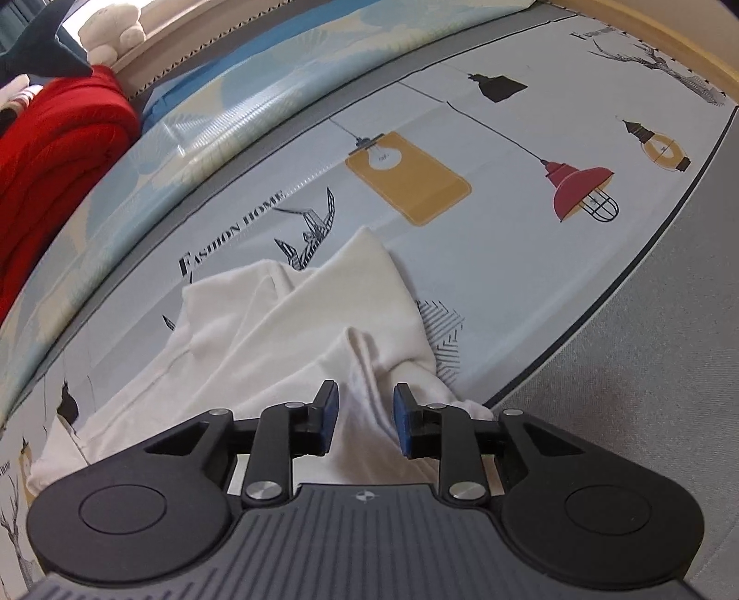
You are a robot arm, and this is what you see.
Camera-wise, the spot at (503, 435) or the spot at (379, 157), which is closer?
The spot at (503, 435) is closer.
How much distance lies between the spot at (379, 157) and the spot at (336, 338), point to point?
Close to 0.183 meters.
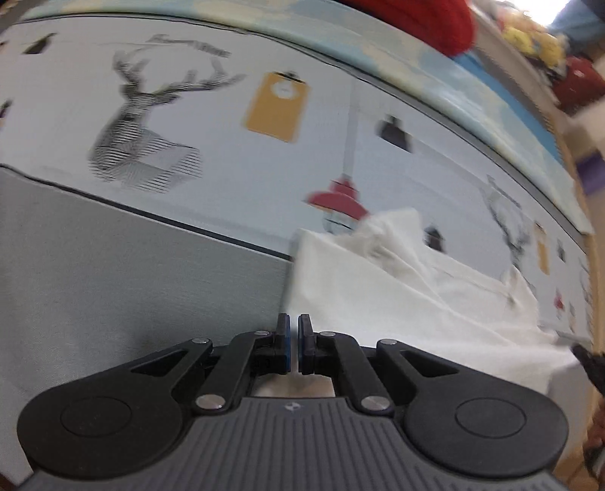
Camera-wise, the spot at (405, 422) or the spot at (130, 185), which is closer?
The spot at (405, 422) is closer.
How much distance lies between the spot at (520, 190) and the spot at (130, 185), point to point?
Close to 0.682 meters.
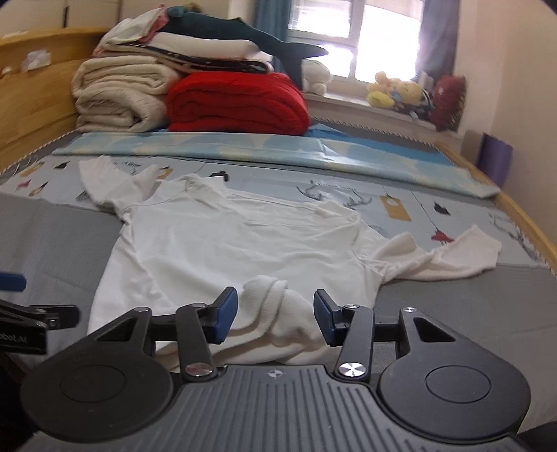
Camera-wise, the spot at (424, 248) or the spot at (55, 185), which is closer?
The spot at (424, 248) is closer.
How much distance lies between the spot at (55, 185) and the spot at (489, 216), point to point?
Close to 1.323 meters.
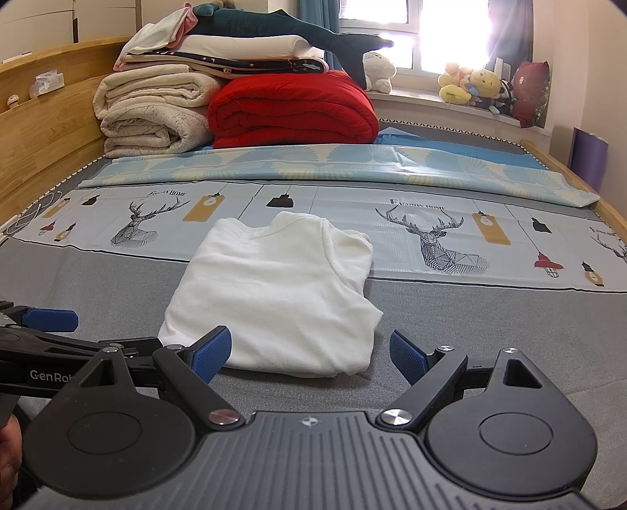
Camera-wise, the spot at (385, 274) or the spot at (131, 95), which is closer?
The spot at (385, 274) is closer.
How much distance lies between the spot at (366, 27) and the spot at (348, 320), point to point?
Close to 2.171 meters.
